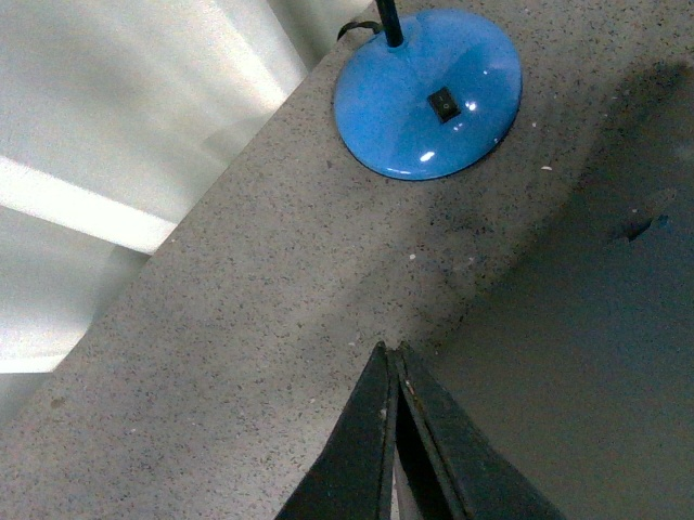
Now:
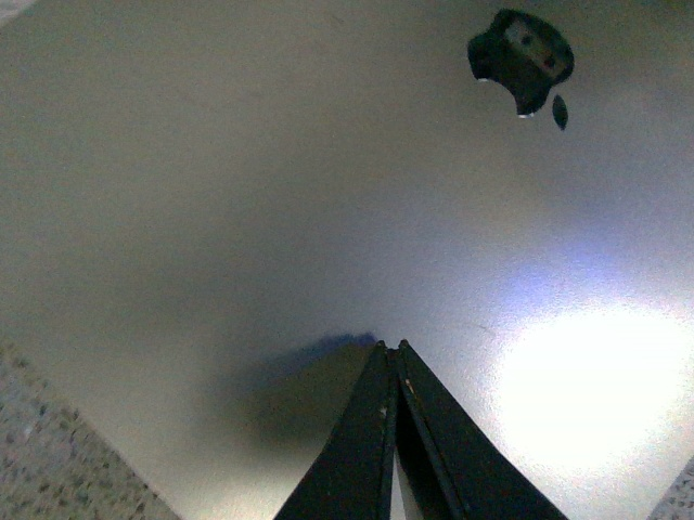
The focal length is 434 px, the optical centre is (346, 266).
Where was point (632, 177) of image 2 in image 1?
out of view
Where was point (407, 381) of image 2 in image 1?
on the gripper
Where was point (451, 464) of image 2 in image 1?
on the gripper
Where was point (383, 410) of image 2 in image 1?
on the gripper
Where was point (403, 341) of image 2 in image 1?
on the gripper
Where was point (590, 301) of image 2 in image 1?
out of view
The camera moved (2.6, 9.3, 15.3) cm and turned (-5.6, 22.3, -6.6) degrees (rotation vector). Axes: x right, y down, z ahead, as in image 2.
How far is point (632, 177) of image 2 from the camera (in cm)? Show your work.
Same point in image 1: out of view, so can't triangulate
Estimated depth ≈ 12.0 cm
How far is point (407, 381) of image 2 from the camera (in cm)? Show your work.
Same point in image 1: it moves with the camera, so can't triangulate
Estimated depth ≈ 8.2 cm
